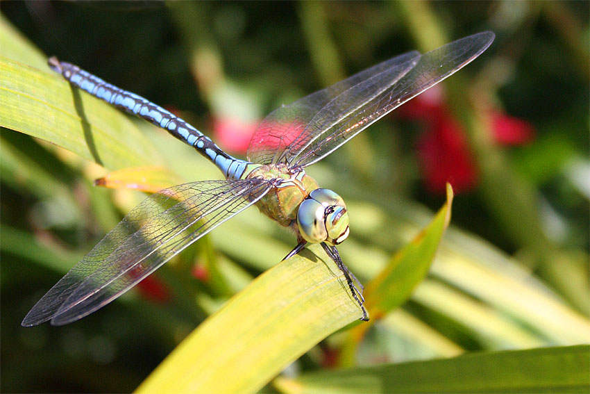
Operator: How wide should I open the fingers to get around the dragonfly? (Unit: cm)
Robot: 9.8 centimetres.
